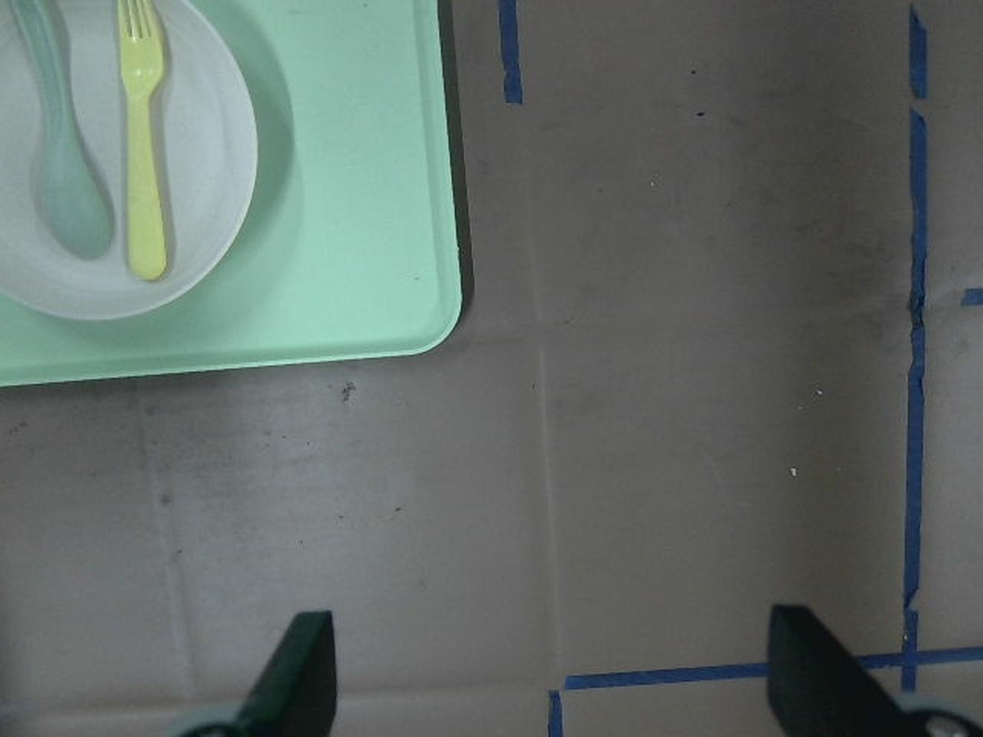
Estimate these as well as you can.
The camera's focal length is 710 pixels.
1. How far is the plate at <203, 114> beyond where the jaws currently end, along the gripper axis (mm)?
The plate at <203, 114>: 272 mm.
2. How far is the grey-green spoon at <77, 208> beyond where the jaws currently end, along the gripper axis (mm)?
The grey-green spoon at <77, 208>: 272 mm.
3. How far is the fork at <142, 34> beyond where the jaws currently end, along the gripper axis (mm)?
The fork at <142, 34>: 263 mm.
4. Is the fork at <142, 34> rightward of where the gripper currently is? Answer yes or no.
No.
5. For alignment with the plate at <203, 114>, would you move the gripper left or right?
Left, no doubt.
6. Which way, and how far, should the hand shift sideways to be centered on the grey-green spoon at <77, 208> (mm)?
For the grey-green spoon at <77, 208>: 262 mm to the left.
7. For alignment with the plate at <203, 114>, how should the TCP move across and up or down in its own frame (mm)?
To center the plate at <203, 114> on the tool axis, the gripper moves 184 mm to the left and 180 mm up.
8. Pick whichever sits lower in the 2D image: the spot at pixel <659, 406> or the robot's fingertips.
The robot's fingertips are lower in the 2D image.
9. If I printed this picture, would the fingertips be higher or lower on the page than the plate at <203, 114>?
The fingertips are lower in the picture.
